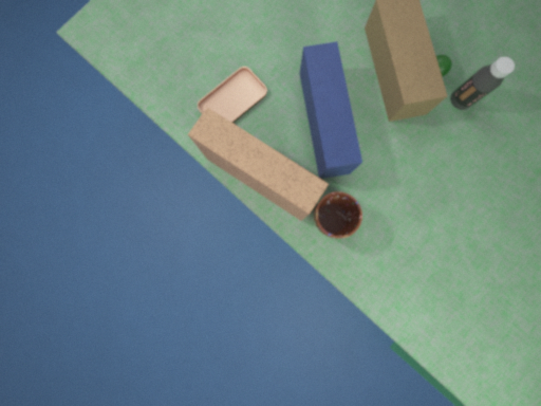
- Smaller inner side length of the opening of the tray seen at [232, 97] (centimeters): 7
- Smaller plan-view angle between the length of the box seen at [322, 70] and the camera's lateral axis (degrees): 81
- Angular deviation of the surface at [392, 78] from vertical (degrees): 2
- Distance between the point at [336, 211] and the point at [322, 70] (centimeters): 26
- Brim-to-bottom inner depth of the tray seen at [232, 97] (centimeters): 1
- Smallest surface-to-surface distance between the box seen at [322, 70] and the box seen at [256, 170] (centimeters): 4
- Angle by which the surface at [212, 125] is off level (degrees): 0
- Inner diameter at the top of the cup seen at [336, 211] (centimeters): 7
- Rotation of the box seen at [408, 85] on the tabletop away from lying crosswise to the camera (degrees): 79
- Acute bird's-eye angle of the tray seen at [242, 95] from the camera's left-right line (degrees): 41
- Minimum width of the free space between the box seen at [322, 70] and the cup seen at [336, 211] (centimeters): 4
